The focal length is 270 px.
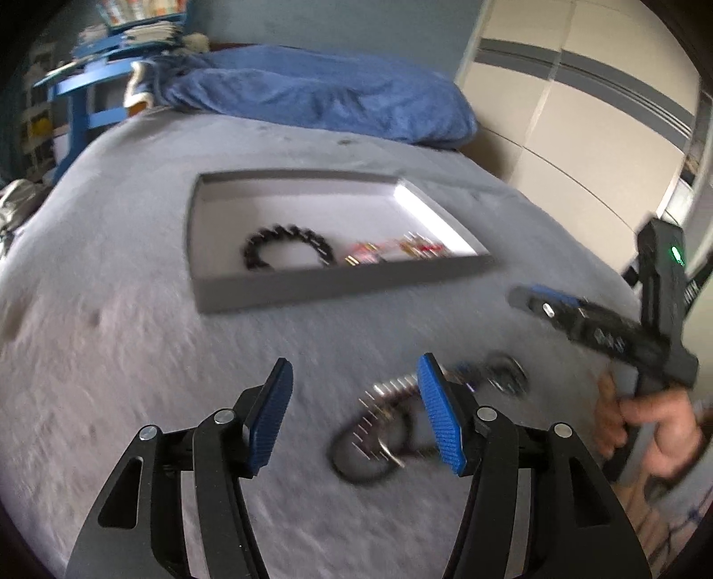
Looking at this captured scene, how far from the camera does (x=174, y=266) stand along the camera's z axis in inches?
7.68

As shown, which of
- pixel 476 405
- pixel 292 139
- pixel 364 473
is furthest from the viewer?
pixel 292 139

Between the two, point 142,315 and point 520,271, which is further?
point 520,271

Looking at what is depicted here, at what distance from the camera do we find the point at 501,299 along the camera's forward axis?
0.281 meters

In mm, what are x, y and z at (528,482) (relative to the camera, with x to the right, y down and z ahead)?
(117, 128, 126)

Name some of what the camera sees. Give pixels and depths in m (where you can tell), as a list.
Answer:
- shallow white tray [337,284]: 0.204 m
- wardrobe [579,111]
- dark spiked bracelet [379,427]
- black bead bracelet [286,249]

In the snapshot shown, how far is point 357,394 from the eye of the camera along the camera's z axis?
0.161 meters

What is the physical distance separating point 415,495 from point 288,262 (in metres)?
0.201

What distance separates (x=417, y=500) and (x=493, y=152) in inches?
73.26

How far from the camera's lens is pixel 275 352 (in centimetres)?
16.8

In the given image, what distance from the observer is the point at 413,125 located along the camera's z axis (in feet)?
2.876

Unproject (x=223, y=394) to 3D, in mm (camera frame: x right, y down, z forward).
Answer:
(-77, 57, 137)

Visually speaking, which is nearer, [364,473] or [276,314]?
[364,473]

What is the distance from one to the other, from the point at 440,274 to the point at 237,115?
885mm

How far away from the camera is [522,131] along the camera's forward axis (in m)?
1.185

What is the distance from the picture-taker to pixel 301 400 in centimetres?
14.9

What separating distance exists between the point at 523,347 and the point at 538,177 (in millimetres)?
1434

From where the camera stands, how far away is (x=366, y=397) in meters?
0.161
